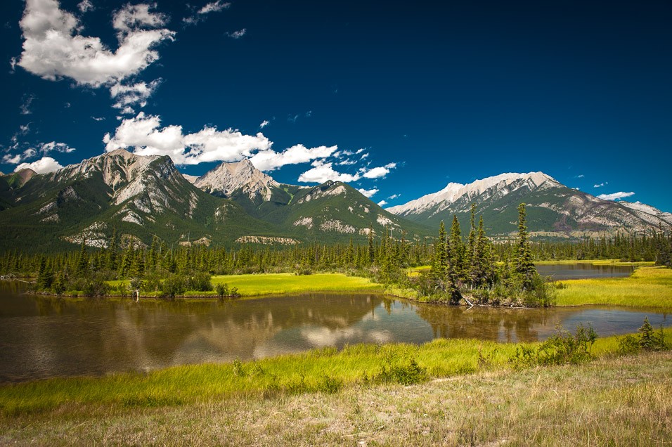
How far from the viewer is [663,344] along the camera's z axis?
20.0m

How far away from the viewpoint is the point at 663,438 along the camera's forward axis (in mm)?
6258

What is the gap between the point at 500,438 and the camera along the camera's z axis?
7430mm

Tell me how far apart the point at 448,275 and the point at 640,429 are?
4960 cm

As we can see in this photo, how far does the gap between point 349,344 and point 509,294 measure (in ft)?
104

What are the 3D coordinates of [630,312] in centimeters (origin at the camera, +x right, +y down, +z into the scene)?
(3654, 1104, 4022)

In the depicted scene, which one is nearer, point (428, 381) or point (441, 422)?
point (441, 422)

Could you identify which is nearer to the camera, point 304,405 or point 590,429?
point 590,429

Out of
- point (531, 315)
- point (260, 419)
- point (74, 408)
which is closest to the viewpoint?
point (260, 419)

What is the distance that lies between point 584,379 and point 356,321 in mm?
28296

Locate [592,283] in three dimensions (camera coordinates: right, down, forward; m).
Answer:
(47.10, 11.05, 59.53)

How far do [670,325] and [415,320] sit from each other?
24830 mm

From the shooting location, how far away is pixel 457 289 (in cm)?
5294

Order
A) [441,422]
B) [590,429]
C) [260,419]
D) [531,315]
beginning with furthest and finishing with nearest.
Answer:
1. [531,315]
2. [260,419]
3. [441,422]
4. [590,429]

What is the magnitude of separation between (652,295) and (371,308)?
38921mm

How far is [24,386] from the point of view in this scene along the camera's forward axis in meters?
19.4

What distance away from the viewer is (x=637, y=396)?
9219 mm

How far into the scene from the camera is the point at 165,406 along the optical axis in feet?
47.6

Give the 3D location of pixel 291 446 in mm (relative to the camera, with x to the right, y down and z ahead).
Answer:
(-1105, 5524, 8016)

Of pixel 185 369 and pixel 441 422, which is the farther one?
pixel 185 369

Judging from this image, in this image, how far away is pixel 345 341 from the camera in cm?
3047

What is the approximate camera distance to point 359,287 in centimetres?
6981

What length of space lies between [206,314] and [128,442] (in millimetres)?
38854
